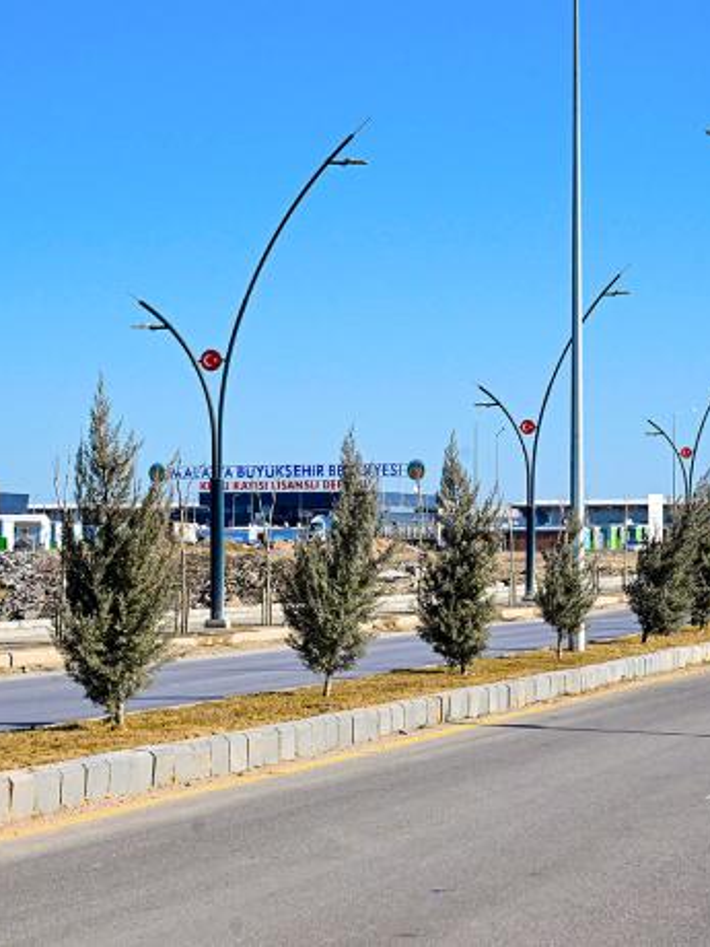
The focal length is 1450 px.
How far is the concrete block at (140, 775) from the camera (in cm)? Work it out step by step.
Opposite edges: (142, 751), (140, 793)
Actual size: about 32.5 cm
Size in the image = sqrt((142 - 140)^2 + (793 - 751)^2) = 42 px
Distance = focal length * actual size / size in the image = 1450 * 32.5 / 42 = 1122.0 cm
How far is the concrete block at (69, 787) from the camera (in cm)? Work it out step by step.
Opposite edges: (70, 761), (74, 807)
Actual size: about 33.3 cm
Size in the image = sqrt((74 - 70)^2 + (807 - 761)^2) = 46 px
Distance = focal length * actual size / size in the image = 1450 * 33.3 / 46 = 1049.7 cm
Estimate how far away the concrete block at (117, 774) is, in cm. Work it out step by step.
Opposite edges: (118, 752), (119, 796)
Actual size: about 32.6 cm
Size in the image = sqrt((119 - 118)^2 + (796 - 752)^2) = 44 px
Distance = focal length * actual size / size in the image = 1450 * 32.6 / 44 = 1074.3 cm
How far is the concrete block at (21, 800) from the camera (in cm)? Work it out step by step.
Opposite edges: (22, 773), (22, 819)
Actual size: about 31.2 cm
Size in the image = 819 - 773 = 46 px
Distance = focal length * actual size / size in the image = 1450 * 31.2 / 46 = 983.5 cm
